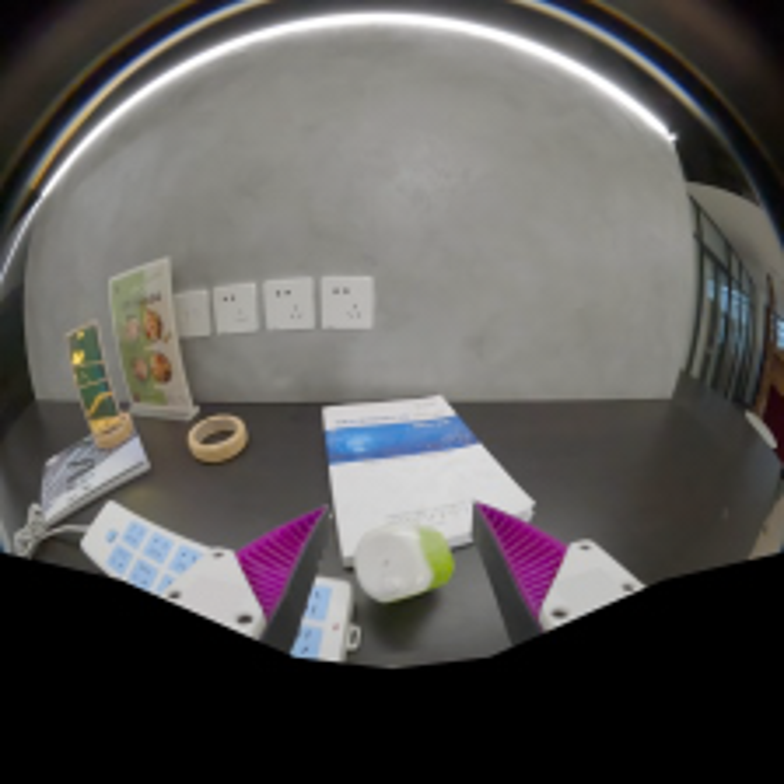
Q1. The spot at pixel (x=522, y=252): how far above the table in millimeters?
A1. Around 300 millimeters.

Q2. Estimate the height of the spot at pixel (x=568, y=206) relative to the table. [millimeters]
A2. Around 419 millimeters.

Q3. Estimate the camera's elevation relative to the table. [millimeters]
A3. Around 271 millimeters.

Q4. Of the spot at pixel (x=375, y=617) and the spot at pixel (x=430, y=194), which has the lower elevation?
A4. The spot at pixel (x=375, y=617).

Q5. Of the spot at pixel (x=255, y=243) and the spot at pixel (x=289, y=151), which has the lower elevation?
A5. The spot at pixel (x=255, y=243).

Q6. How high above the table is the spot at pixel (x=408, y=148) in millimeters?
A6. Around 474 millimeters.

